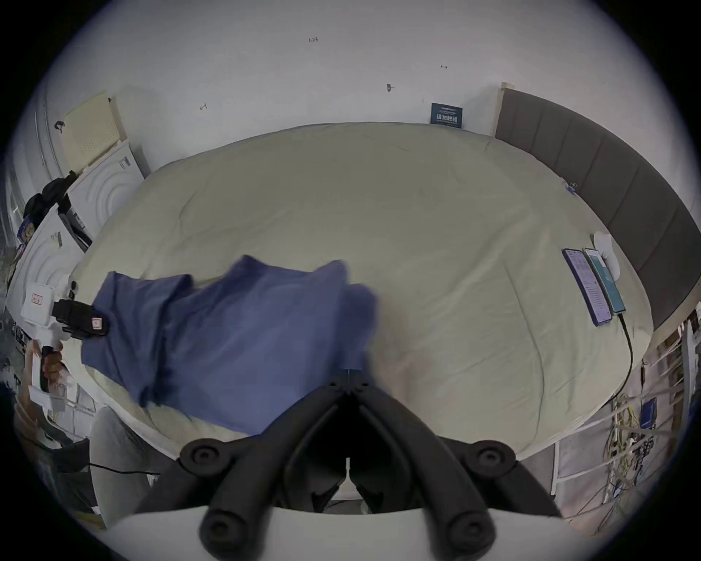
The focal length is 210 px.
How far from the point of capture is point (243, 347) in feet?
0.561

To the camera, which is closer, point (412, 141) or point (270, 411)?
point (270, 411)

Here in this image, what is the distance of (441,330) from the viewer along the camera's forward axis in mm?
196

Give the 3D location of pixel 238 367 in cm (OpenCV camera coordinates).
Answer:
(-10.2, 7.8, 16.1)

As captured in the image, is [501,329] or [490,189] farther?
[490,189]

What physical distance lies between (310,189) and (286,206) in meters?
0.065

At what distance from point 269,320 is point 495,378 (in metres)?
0.229

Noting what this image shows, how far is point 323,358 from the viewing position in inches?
5.85

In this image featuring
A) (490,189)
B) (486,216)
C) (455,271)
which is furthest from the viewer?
(490,189)

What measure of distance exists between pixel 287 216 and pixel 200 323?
0.207m

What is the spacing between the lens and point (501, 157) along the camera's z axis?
47.6 cm

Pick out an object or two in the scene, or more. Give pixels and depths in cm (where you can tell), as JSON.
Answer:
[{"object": "shirt", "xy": [234, 335], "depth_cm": 18.0}, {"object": "sheet", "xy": [417, 235], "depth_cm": 27.7}, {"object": "grey headboard", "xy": [607, 175]}]

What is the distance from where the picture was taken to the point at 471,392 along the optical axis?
6.16 inches

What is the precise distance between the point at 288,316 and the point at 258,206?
258mm

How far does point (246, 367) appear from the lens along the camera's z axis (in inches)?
6.30

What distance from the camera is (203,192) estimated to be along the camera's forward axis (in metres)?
0.414

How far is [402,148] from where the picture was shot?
493 millimetres

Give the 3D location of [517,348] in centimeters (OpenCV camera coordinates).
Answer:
(18.4, 7.5, 17.3)
